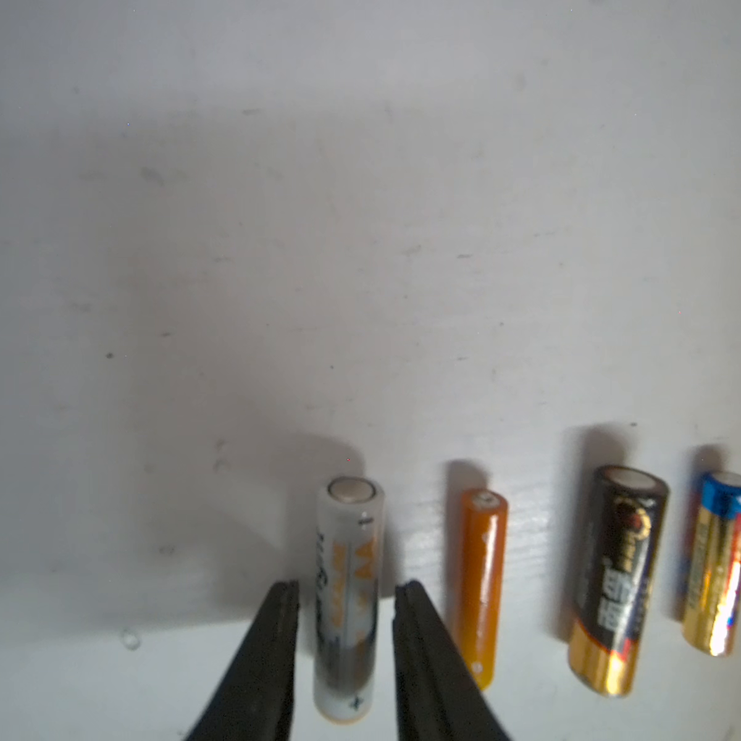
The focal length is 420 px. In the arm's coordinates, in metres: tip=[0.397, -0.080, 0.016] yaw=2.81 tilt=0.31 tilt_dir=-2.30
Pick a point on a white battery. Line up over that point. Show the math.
White battery: at (347, 546)
Going straight down, the gripper lands at: (350, 598)
Error right in the picture ≈ -0.003 m
Error up in the picture ≈ 0.020 m
Picture right, in the arm's axes = (cos(yaw), sin(yaw)) = (cos(2.81), sin(2.81)) = (-0.946, 0.326)
Picture up, in the arm's axes = (-sin(yaw), cos(yaw)) = (-0.326, -0.946)
Move = error right × picture right + error up × picture up = -0.003 × (-0.946, 0.326) + 0.020 × (-0.326, -0.946) = (-0.004, -0.020) m
New position = tip + move = (0.397, -0.080) + (-0.004, -0.020) = (0.393, -0.100) m
Length of the move = √((-0.004)² + (-0.020)²) = 0.02040 m
Already lined up (within 0.02 m)? 0.02040 ≥ 0.02, so no
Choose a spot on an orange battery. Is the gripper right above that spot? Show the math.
Orange battery: at (484, 577)
Going straight down, the gripper lands at: (350, 598)
Error right in the picture ≈ 0.028 m
Error up in the picture ≈ 0.007 m
Picture right, in the arm's axes = (cos(yaw), sin(yaw)) = (cos(2.81), sin(2.81)) = (-0.946, 0.326)
Picture up, in the arm's axes = (-sin(yaw), cos(yaw)) = (-0.326, -0.946)
Move = error right × picture right + error up × picture up = 0.028 × (-0.946, 0.326) + 0.007 × (-0.326, -0.946) = (-0.029, 0.003) m
New position = tip + move = (0.397, -0.080) + (-0.029, 0.003) = (0.368, -0.077) m
Length of the move = √((-0.029)² + 0.003²) = 0.029 m
Lined up (within 0.02 m)? 0.029 ≥ 0.02, so no
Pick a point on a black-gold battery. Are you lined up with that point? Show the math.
Black-gold battery: at (616, 577)
Going straight down, the gripper lands at: (350, 598)
Error right in the picture ≈ 0.058 m
Error up in the picture ≈ 0.006 m
Picture right, in the arm's axes = (cos(yaw), sin(yaw)) = (cos(2.81), sin(2.81)) = (-0.946, 0.326)
Picture up, in the arm's axes = (-sin(yaw), cos(yaw)) = (-0.326, -0.946)
Move = error right × picture right + error up × picture up = 0.058 × (-0.946, 0.326) + 0.006 × (-0.326, -0.946) = (-0.057, 0.013) m
New position = tip + move = (0.397, -0.080) + (-0.057, 0.013) = (0.340, -0.067) m
Length of the move = √((-0.057)² + 0.013²) = 0.058 m
Lined up (within 0.02 m)? 0.058 ≥ 0.02, so no
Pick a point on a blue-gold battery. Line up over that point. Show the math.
Blue-gold battery: at (717, 564)
Going straight down, the gripper lands at: (350, 598)
Error right in the picture ≈ 0.087 m
Error up in the picture ≈ 0.005 m
Picture right, in the arm's axes = (cos(yaw), sin(yaw)) = (cos(2.81), sin(2.81)) = (-0.946, 0.326)
Picture up, in the arm's axes = (-sin(yaw), cos(yaw)) = (-0.326, -0.946)
Move = error right × picture right + error up × picture up = 0.087 × (-0.946, 0.326) + 0.005 × (-0.326, -0.946) = (-0.084, 0.024) m
New position = tip + move = (0.397, -0.080) + (-0.084, 0.024) = (0.313, -0.056) m
Length of the move = √((-0.084)² + 0.024²) = 0.087 m
Already lined up (within 0.02 m)? 0.087 ≥ 0.02, so no
